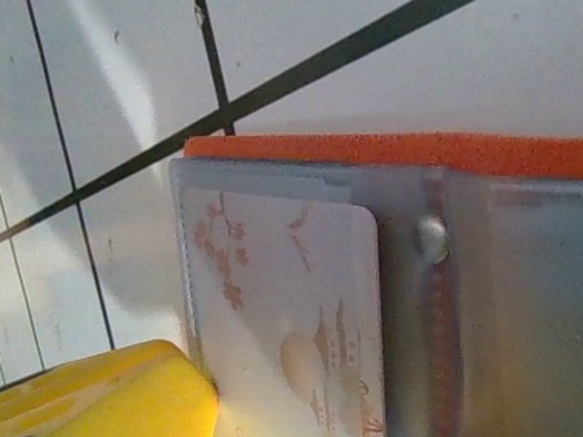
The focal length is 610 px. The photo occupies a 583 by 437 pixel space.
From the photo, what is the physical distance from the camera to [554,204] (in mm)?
67

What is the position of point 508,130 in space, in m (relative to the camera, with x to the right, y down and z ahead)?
(0.027, -0.011, 0.075)

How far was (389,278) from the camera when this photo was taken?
0.283ft

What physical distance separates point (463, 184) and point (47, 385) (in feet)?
0.349

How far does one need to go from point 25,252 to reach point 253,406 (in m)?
0.184

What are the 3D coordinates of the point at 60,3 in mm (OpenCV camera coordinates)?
(-66, -61, 187)

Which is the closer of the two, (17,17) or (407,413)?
(407,413)

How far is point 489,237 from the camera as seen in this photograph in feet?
0.242

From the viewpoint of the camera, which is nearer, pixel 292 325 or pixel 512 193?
pixel 512 193

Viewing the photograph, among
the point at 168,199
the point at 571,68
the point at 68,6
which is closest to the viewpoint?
the point at 571,68

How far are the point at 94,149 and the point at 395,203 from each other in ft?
0.416

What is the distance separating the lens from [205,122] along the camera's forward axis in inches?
5.26

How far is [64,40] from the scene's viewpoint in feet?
0.626

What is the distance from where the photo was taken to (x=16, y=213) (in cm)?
27.2

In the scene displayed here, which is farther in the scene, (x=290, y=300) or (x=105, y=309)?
(x=105, y=309)

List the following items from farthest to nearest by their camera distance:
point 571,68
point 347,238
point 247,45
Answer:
point 247,45
point 347,238
point 571,68

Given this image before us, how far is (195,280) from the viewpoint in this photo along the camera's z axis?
13.4 centimetres

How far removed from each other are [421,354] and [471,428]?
0.48 inches

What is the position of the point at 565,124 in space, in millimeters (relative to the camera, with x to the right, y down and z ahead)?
(32, -11, 69)

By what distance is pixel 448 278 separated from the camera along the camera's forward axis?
7.9 cm

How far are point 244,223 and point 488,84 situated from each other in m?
0.053

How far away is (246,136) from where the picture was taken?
0.122 meters

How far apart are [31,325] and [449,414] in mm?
252
